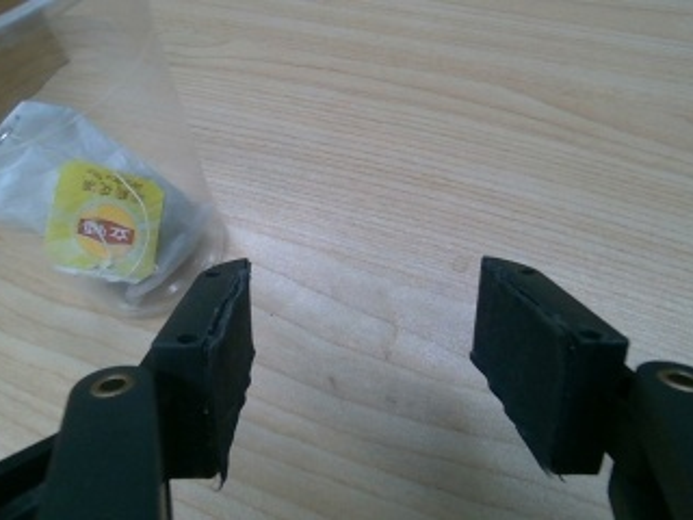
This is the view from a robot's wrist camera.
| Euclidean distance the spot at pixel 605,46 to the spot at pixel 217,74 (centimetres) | 16.4 |
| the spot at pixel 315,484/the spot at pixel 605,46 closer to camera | spot at pixel 315,484 |
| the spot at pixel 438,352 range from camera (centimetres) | 13.3 |
